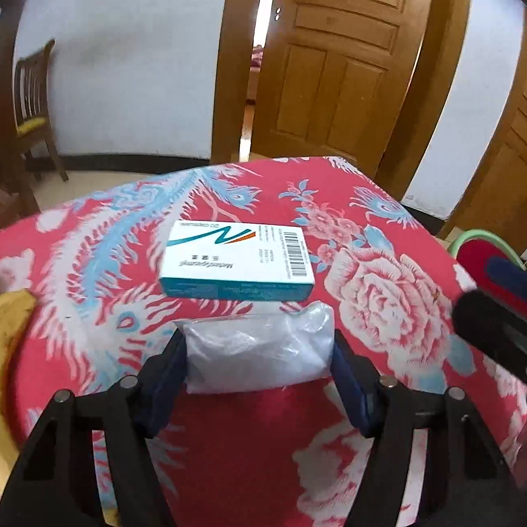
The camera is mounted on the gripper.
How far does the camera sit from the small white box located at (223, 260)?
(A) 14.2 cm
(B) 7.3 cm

A

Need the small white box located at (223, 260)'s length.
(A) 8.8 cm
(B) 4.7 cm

A

